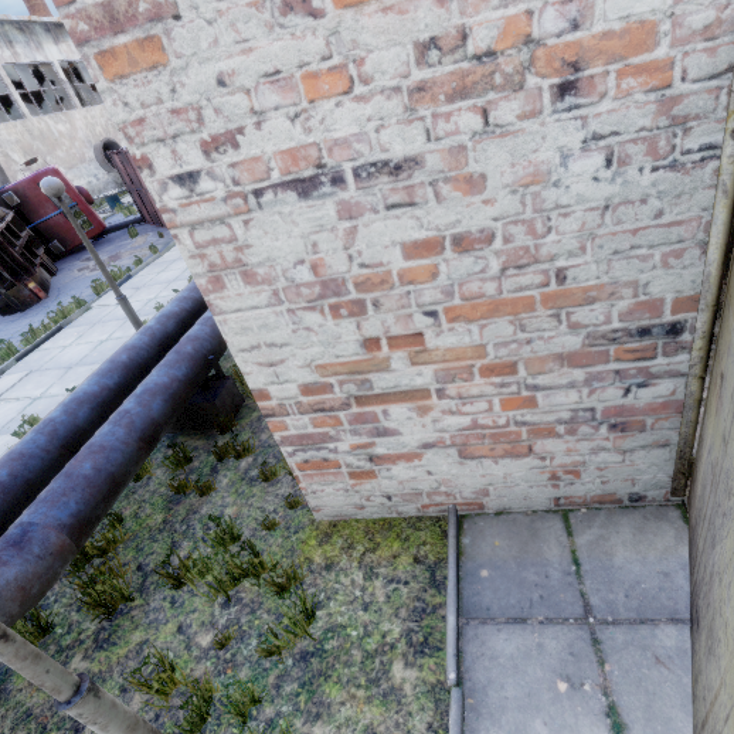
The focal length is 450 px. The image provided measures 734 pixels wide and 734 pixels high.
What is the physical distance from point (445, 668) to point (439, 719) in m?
0.31

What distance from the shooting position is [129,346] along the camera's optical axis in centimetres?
670

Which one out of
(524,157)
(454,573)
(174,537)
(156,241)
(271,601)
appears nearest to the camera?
(524,157)

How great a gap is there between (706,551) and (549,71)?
2.95 m

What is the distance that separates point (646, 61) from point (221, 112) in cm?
231

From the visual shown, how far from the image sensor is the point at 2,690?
4.41m

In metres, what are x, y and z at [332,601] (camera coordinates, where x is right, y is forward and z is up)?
(-0.29, 4.17, -2.07)

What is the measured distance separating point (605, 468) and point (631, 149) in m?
2.61

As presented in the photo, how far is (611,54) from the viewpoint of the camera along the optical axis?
2.14m

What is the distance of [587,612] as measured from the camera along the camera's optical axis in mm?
3490

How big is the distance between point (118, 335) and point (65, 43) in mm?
29046

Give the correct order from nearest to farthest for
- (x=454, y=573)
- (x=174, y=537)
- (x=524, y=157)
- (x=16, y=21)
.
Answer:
(x=524, y=157) < (x=454, y=573) < (x=174, y=537) < (x=16, y=21)

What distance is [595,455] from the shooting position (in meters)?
3.76

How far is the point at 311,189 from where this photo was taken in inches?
111

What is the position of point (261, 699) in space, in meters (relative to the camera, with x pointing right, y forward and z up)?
(-0.79, 3.66, -2.52)

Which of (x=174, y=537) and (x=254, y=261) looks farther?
(x=174, y=537)

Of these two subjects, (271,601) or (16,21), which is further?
(16,21)

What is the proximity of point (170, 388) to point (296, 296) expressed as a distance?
3.08 metres

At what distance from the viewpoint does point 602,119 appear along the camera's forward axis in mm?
2312

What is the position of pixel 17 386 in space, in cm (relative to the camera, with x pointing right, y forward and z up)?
(-699, 967, -35)

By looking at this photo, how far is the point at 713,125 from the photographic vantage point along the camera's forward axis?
7.34 feet

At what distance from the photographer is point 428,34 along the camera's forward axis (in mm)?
2231
